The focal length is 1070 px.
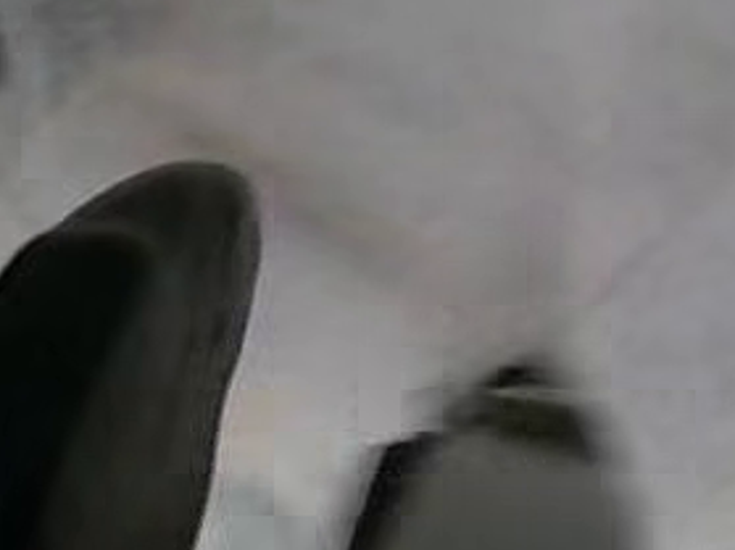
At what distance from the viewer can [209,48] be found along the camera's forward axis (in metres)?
0.653

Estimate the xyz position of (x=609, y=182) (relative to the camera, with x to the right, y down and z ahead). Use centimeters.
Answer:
(14.9, -5.6, 63.8)

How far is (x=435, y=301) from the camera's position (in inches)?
26.13

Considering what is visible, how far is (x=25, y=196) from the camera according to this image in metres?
0.683

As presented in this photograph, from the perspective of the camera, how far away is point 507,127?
63.9cm

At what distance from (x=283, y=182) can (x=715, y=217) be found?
26.6 cm

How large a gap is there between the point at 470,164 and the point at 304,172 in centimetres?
10.3

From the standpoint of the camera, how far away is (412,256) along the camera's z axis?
660mm

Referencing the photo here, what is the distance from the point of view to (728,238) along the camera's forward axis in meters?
0.636

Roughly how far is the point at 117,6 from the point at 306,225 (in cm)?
17.9

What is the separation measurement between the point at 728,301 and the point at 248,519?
1.086 feet

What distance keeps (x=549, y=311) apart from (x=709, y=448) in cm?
13.1

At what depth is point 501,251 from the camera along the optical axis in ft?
2.141

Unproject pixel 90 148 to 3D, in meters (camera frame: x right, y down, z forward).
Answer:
(-0.171, -0.080, 0.673)

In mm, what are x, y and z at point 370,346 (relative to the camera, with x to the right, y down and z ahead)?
(3, 43, 673)

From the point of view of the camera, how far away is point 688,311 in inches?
25.44

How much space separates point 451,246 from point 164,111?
197 mm

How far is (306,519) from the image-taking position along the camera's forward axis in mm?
695
